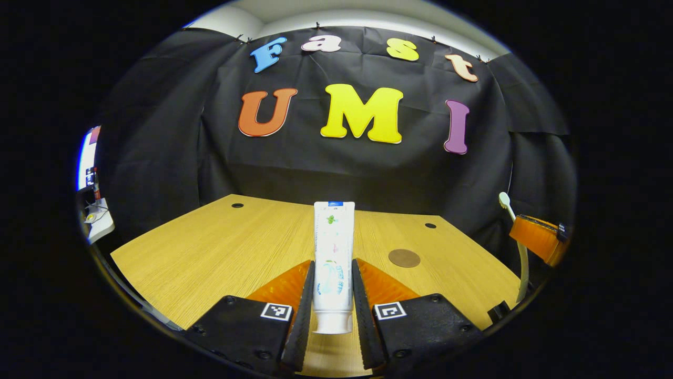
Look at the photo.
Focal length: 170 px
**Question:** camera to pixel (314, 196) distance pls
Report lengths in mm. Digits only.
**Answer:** 732

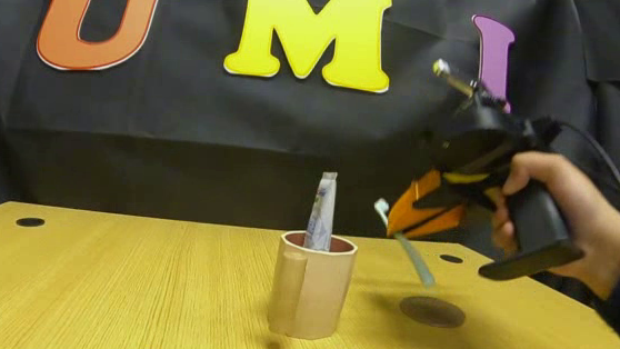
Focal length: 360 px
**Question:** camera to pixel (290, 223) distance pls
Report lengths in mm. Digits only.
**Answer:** 714

